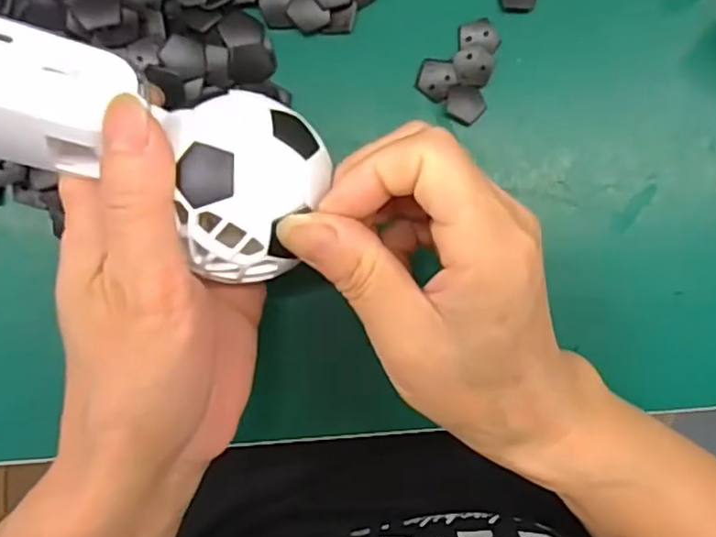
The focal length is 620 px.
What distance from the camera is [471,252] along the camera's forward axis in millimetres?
176

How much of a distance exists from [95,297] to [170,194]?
0.036 meters

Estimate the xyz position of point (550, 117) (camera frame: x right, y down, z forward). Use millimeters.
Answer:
(91, -71, 282)

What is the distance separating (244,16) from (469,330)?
18.2 centimetres

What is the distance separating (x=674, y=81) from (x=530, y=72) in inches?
2.71

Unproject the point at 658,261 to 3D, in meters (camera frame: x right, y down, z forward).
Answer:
(0.143, -0.003, 0.281)

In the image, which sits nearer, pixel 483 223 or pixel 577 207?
pixel 483 223

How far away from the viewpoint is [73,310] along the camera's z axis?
0.190 m

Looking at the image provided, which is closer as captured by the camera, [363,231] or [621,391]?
[363,231]

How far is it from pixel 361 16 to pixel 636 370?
20.8 cm

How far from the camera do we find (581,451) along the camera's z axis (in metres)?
0.211

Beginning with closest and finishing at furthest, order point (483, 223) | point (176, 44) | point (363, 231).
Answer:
point (483, 223) < point (363, 231) < point (176, 44)

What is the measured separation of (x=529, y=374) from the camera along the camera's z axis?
195mm

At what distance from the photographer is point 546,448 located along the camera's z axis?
0.210 metres

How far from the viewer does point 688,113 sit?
0.912ft

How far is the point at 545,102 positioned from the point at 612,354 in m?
0.123

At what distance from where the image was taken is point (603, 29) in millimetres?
280

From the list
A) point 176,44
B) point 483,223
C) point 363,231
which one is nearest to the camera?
point 483,223

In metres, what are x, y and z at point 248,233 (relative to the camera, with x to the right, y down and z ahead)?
(-0.033, -0.011, 0.194)

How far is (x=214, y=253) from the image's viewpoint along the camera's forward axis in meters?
0.197

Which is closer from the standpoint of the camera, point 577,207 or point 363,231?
point 363,231

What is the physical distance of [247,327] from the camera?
9.46 inches

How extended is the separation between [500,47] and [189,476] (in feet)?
0.721
